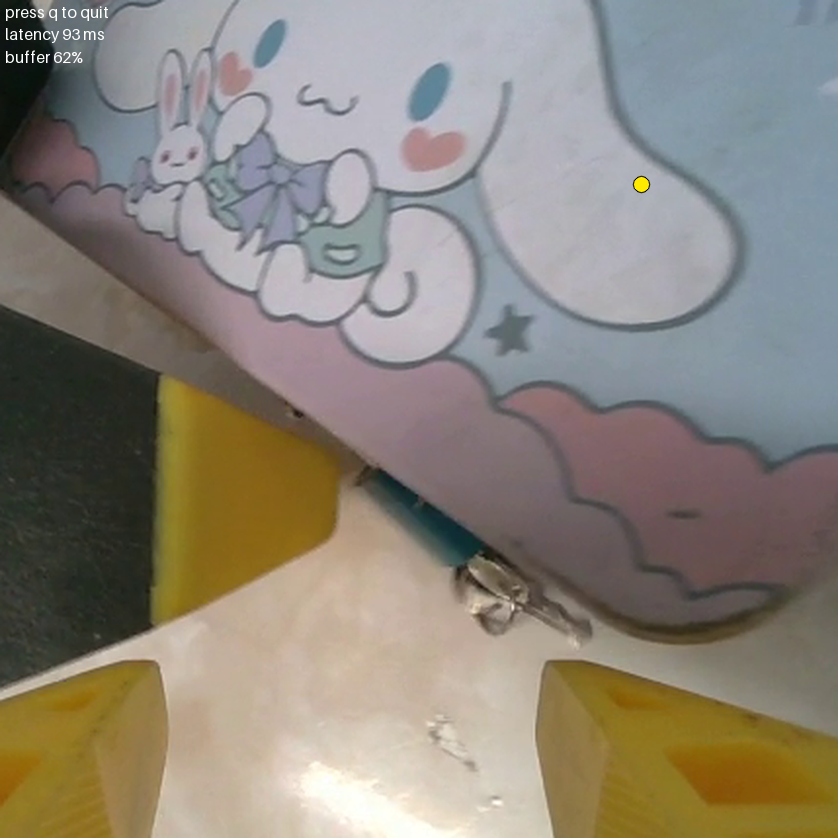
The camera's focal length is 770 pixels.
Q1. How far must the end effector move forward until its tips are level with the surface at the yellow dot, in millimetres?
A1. 19 millimetres along the approach axis.

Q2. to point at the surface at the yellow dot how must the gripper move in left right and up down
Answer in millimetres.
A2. Move 32 millimetres right and 58 millimetres up to align with the surface at the yellow dot.

